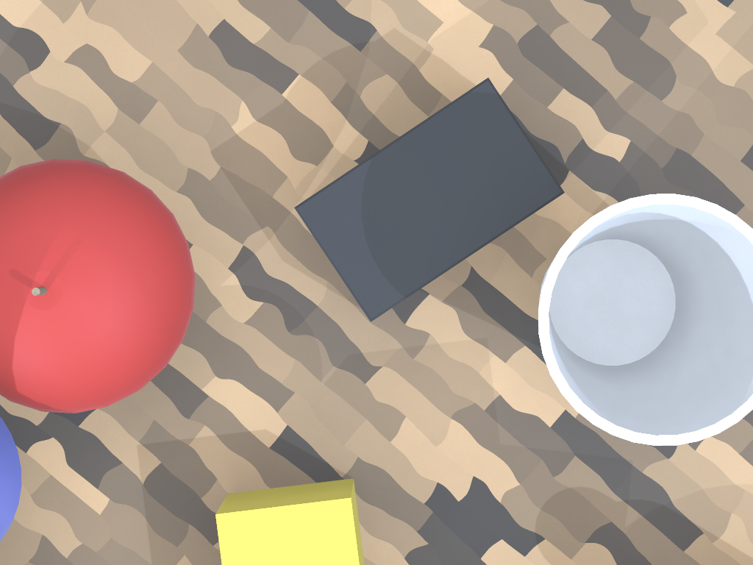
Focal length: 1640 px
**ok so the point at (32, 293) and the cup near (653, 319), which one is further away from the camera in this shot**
The more distant is the cup near (653, 319).

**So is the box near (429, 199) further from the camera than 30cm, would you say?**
Yes.

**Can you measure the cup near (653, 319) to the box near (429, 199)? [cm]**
Somewhere around 10cm.

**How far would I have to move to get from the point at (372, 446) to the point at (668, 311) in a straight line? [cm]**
Straight line: 12cm.

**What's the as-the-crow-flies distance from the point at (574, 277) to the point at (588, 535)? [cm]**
Roughly 9cm in a straight line.

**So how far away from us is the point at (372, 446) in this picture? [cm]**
Roughly 58cm.

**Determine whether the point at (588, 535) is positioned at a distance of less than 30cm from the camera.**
No.

